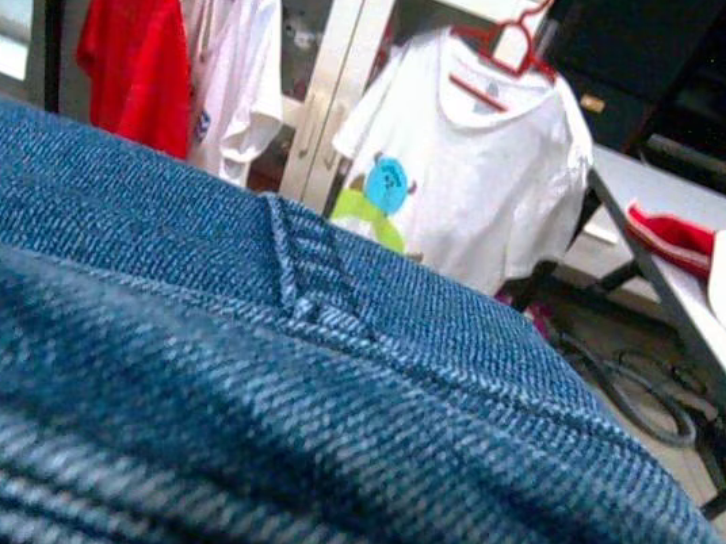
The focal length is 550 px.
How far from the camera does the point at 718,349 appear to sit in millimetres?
435

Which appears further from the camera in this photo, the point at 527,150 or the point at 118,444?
the point at 527,150

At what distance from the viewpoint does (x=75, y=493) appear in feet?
0.203

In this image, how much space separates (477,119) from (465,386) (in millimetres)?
742

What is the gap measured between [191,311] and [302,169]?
4.034ft

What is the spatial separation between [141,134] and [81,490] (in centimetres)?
70.4

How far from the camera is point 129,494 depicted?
64mm

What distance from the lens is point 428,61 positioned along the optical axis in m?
0.819

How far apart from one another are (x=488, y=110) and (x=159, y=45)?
0.454 meters

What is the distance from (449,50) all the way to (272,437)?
0.822m

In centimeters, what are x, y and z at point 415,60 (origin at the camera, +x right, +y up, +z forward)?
(7.9, 32.5, 83.1)

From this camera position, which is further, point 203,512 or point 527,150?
point 527,150

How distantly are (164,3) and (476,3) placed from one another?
0.666 m

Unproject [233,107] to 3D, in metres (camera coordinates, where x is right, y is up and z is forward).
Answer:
(-0.174, 0.222, 0.720)

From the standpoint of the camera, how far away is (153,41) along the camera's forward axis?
658 millimetres

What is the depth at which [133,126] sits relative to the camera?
0.677m

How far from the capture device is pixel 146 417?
0.220 feet

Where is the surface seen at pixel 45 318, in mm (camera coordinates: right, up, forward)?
(-42, -6, 70)

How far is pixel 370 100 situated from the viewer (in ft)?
2.892

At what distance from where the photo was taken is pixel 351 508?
7.0 cm

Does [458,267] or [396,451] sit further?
[458,267]
